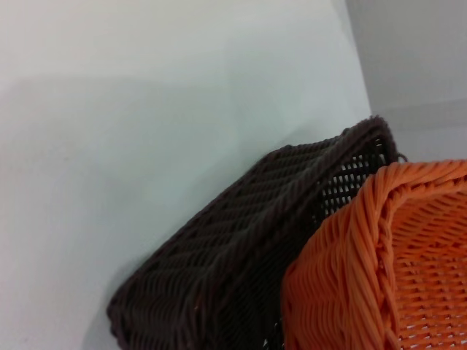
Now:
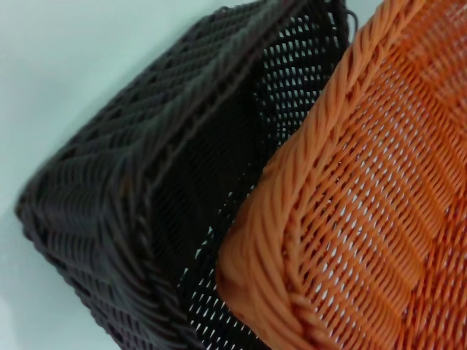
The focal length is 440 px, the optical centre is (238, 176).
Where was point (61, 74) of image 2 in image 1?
[155, 200]
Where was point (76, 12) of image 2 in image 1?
[172, 153]
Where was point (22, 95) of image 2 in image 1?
[125, 216]
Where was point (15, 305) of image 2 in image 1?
out of view
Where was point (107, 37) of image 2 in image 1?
[193, 170]
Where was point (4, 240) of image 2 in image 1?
[94, 336]
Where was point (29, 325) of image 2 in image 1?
out of view
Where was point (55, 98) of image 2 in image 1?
[149, 218]
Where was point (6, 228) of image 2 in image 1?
[97, 325]
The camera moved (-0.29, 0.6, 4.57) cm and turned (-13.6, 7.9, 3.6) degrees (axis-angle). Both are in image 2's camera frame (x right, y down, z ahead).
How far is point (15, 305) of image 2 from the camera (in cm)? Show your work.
In image 1: out of view, so can't triangulate
Depth by eye ~ 22.1 cm
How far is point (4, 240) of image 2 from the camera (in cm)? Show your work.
In image 1: (94, 336)
Lens distortion: small
Without the rotation = (94, 336) rotated by (13.6, -7.9, -3.6) degrees = (41, 241)
Disparity in x = 41 - 4 = 37 px
Pixels from centre = 41 - 238 = -197 px
Depth = (focal length * move right - pixels from centre * move ahead) / disparity = (440 * (-0.29) - (-197) * 4.57) / 37 = (-127.6 - (-900.29)) / 37 = 772.69 / 37 = 20.9 cm
